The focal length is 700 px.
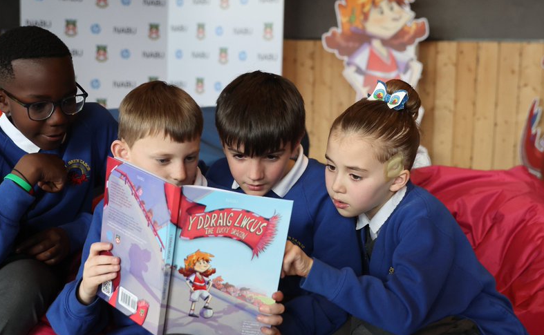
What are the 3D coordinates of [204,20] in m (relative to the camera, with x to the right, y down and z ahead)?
(-0.52, -1.15, 5.59)

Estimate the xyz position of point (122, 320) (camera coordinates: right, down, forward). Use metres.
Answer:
(-0.34, 0.35, 1.62)

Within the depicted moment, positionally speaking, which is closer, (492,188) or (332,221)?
(332,221)

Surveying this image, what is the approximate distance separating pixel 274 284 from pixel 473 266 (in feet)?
1.41

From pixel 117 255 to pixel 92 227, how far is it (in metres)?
0.19

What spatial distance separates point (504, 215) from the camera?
2.15 m

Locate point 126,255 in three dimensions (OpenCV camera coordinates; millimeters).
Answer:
(-285, 173, 1403)

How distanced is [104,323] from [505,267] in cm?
120

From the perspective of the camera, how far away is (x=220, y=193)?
1.28 meters

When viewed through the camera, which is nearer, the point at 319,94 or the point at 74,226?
the point at 74,226

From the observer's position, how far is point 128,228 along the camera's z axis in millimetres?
1386

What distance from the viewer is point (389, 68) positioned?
4796 millimetres

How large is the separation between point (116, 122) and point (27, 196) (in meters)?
0.49

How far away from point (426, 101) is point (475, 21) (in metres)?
0.66

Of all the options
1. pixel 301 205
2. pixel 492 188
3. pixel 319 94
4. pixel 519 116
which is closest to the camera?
pixel 301 205

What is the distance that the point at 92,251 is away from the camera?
4.76ft

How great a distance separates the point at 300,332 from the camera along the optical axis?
1.47 m

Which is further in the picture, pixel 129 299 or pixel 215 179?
pixel 215 179

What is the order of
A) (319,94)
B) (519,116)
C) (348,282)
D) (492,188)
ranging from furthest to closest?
(319,94)
(519,116)
(492,188)
(348,282)

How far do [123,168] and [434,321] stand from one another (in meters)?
0.68

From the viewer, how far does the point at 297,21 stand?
19.4ft

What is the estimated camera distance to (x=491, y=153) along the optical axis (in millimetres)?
4932

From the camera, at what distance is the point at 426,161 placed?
2838 millimetres
